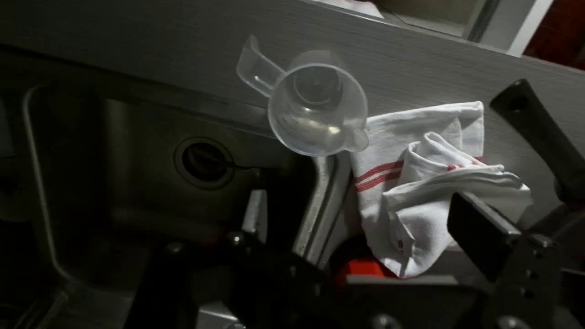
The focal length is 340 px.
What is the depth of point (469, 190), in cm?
34.7
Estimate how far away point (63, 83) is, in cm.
37.8
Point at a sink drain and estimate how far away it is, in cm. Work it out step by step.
Location: (204, 160)
Edges: (174, 163), (232, 163)
Apparent size = 232 - 174 = 58 px
True size ≈ 11.5 cm
Depth = focal length × true size / apparent size = 340 × 11.5 / 58 = 67.4 cm
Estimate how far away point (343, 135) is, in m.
0.33
